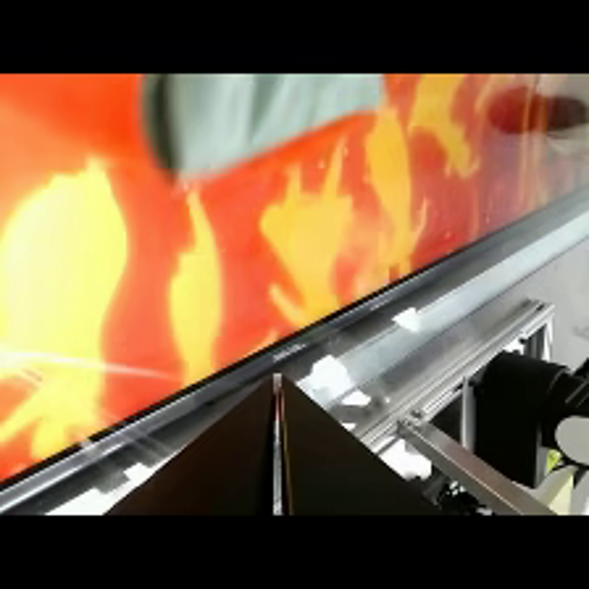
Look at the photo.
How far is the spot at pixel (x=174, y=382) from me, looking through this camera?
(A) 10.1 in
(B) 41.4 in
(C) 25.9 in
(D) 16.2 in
D
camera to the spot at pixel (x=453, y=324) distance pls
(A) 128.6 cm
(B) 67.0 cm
B
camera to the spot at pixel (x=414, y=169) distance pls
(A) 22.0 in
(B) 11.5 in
A
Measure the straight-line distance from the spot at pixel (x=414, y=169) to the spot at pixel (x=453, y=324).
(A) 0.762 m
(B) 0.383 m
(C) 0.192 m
C
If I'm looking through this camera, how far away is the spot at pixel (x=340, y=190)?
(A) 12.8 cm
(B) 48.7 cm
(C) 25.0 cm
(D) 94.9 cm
B
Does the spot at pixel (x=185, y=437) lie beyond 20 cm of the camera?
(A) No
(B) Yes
B
